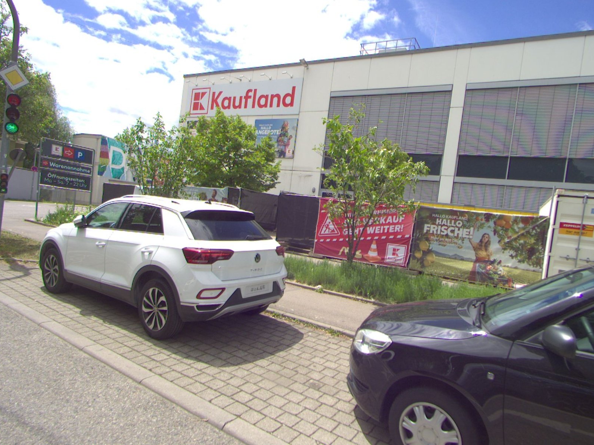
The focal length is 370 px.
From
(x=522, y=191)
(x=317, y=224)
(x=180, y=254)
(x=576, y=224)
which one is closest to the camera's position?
(x=180, y=254)

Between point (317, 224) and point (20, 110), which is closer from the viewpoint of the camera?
point (20, 110)

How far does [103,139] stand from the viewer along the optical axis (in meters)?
56.0

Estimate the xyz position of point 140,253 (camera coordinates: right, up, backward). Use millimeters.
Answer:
(-1841, -348, -4352)

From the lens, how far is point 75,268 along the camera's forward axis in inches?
205

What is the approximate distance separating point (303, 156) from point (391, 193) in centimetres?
1620

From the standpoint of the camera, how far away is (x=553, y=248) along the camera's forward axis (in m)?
9.35

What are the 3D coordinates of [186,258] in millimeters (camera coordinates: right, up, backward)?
(-1186, -374, -3969)

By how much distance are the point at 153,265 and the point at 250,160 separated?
18.2 metres

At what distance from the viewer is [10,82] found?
8070mm

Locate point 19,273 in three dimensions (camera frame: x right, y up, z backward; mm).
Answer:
(-4997, -880, -6713)

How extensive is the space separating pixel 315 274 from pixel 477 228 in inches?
220

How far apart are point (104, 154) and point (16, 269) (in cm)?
5607

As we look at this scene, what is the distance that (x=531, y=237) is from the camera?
9678mm

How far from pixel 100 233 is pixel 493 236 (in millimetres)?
9729

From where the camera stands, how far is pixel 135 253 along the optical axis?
4426mm

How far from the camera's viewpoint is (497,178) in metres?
18.2

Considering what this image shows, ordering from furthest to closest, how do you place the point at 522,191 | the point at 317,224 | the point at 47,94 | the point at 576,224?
the point at 522,191
the point at 317,224
the point at 47,94
the point at 576,224

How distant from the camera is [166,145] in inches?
524

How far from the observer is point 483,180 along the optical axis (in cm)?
1856

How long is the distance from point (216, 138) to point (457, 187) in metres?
13.1

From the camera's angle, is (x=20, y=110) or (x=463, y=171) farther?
(x=463, y=171)

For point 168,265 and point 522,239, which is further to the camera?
point 522,239
